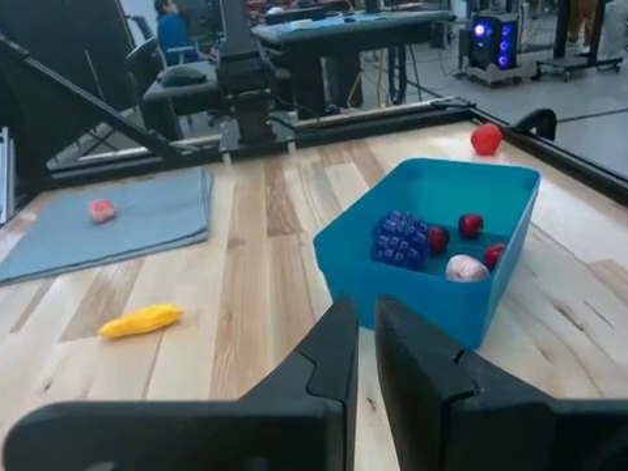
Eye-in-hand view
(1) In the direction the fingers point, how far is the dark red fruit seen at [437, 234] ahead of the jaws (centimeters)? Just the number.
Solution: 25.9
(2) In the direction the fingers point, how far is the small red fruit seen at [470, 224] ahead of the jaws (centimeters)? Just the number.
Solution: 27.9
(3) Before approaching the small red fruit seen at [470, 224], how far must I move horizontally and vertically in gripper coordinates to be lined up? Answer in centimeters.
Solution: 12.5 to the right; 7.2 down
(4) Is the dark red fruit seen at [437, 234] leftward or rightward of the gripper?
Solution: right
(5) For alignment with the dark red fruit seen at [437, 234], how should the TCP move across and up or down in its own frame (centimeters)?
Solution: 9.0 to the right; 7.5 down
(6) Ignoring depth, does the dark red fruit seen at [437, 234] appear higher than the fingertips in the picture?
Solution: yes
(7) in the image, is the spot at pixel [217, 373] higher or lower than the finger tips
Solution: lower
